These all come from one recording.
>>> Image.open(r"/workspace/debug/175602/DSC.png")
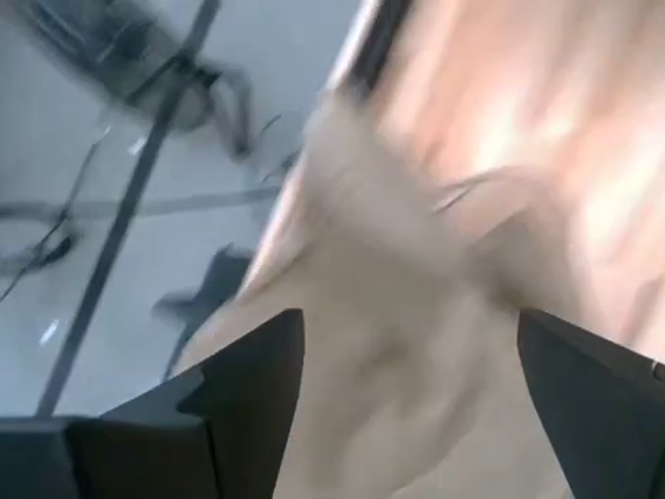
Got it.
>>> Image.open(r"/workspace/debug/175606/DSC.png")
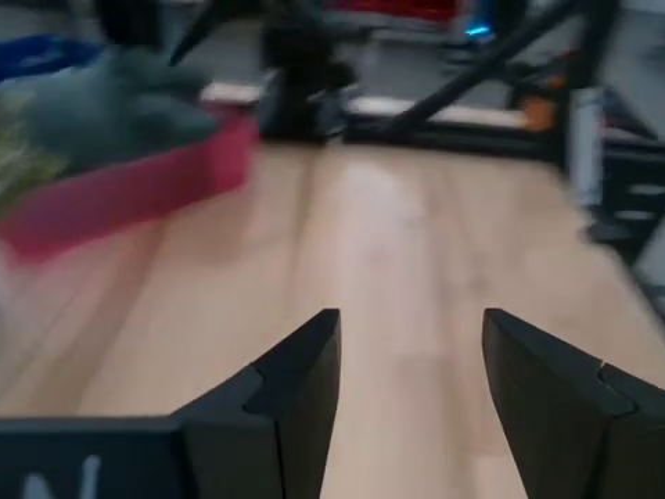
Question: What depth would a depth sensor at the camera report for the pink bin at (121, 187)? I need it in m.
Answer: 0.426 m.

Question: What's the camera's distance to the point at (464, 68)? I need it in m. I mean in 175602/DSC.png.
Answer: 0.334 m.

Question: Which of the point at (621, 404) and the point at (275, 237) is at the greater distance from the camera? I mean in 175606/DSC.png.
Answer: The point at (275, 237).

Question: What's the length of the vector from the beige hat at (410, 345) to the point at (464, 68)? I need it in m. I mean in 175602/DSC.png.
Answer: 0.213 m.

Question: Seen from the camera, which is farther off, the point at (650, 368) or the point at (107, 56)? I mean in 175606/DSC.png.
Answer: The point at (107, 56).

